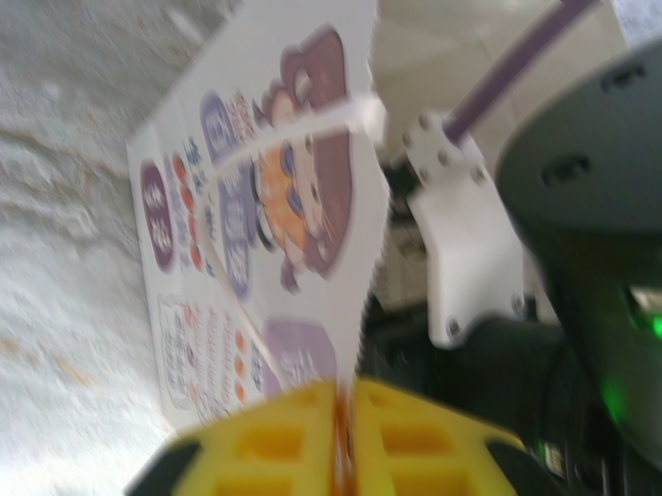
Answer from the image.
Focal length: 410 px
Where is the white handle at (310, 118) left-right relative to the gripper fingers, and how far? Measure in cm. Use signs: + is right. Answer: -0.8
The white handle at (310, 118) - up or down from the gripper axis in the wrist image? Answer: up
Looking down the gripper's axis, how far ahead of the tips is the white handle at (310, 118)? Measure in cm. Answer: 3.5
